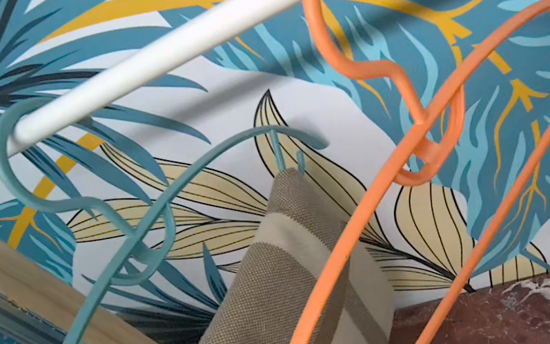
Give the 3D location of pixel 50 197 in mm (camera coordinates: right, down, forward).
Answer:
(-256, 36, 649)

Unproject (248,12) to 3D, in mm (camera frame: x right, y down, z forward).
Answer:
(-8, -61, 219)

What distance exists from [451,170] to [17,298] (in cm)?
39.7

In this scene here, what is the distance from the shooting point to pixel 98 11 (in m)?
0.485

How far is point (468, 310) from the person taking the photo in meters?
0.551

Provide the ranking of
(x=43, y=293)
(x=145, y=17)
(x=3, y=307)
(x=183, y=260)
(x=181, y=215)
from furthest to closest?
(x=3, y=307)
(x=183, y=260)
(x=181, y=215)
(x=145, y=17)
(x=43, y=293)

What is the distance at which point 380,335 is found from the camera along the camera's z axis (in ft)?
1.708

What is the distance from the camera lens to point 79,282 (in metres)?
0.754

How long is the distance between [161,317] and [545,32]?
649 mm

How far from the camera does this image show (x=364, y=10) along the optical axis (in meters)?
0.414

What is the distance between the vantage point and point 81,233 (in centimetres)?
68.0

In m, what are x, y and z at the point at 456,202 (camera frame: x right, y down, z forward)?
(0.206, 0.030, 0.501)

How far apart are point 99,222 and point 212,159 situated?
21.2 cm

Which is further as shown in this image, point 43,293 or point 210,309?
point 210,309

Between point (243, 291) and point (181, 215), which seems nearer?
point (243, 291)

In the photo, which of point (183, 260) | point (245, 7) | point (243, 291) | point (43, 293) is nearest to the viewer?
point (245, 7)

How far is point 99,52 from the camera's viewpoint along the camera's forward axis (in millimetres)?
511

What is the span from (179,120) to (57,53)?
0.374 feet

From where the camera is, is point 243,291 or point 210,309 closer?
point 243,291

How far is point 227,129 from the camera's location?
1.725 feet

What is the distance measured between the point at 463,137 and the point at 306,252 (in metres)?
0.195

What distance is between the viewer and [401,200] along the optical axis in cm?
52.0

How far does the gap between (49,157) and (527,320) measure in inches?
22.76
